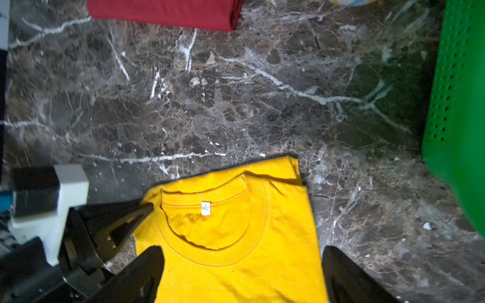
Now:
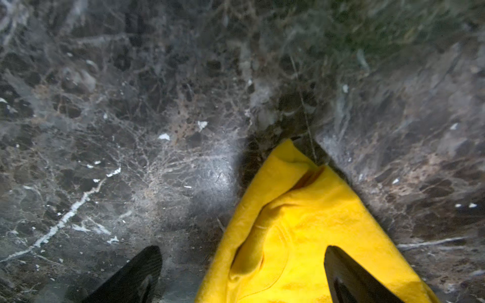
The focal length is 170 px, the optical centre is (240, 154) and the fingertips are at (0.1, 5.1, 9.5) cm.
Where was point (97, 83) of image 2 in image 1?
[253, 117]
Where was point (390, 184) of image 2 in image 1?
[363, 256]
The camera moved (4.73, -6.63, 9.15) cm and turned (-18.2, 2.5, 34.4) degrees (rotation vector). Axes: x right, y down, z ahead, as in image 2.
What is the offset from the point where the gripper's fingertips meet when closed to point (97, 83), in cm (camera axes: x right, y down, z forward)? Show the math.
Match in image 1: (253, 117)
Lens distortion: small
With the camera's turn undone = (253, 117) rotated by (18.2, -2.5, -34.4) degrees = (204, 59)
Shift in x = 204 - 97 = 107 px
Pixels from centre = 204 - 240 = -36 px
Depth = (focal length × move right - pixels from centre × move ahead) / shift = (170 × 4.73 - (-36) × 9.15) / 107 = (804.1 - (-329.4)) / 107 = 1133.5 / 107 = 10.6 cm
Right of the camera ≈ -8.9 cm
Down from the camera ≈ -4.2 cm
From the fingertips = (right, down, depth) - fingertips = (-8.9, -4.2, 10.6) - (0.1, 5.1, 9.5) = (-9.0, -9.3, 1.1) cm
Would the fingertips close on that exact spot? no
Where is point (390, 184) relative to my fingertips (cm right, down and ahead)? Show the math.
Match in image 1: (363, 256)
Lens distortion: small, but non-square pixels can throw off triangulation
Depth ≈ 11.1 cm
Right of the camera ≈ 9.8 cm
Down from the camera ≈ 1.8 cm
From the fingertips = (right, down, depth) - fingertips = (9.8, 1.8, 11.1) - (0.1, 5.1, 9.5) = (9.7, -3.3, 1.6) cm
Would the fingertips close on that exact spot? no
